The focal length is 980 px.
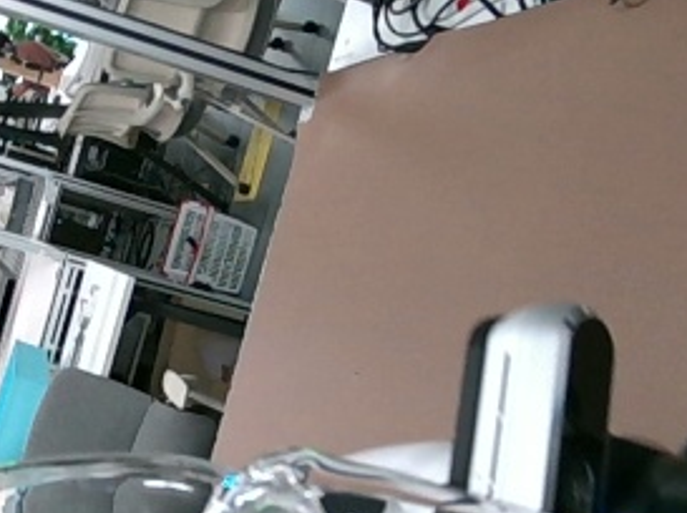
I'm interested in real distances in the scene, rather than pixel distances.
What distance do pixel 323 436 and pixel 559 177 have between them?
421 mm

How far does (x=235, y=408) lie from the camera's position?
1372mm

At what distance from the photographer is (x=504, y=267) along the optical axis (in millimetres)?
871

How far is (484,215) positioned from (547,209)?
9.6 centimetres

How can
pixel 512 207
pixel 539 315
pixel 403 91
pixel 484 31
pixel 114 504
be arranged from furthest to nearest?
pixel 403 91
pixel 484 31
pixel 512 207
pixel 539 315
pixel 114 504

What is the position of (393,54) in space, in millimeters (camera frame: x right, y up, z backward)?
(57, 244, -1212)

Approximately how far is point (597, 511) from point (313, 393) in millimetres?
928

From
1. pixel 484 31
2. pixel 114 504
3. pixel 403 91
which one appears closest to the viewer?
pixel 114 504

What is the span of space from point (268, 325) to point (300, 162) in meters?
0.242

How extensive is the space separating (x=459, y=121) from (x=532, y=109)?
0.419ft

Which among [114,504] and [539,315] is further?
[539,315]

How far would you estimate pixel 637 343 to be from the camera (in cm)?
70.1

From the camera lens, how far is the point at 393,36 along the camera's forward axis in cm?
120.8

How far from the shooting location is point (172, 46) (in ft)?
4.342

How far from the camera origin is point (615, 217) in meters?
0.761

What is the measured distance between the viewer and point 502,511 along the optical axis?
9.18 inches

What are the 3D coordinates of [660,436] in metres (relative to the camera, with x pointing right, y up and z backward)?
(0.201, -0.117, -0.656)

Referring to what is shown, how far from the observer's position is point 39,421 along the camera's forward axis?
2297 mm

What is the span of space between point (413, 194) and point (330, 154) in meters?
0.277

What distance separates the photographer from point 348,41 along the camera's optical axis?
4.543 feet

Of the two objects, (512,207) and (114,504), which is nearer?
(114,504)

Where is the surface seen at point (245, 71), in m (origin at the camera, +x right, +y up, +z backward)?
(-0.141, 0.259, -1.379)
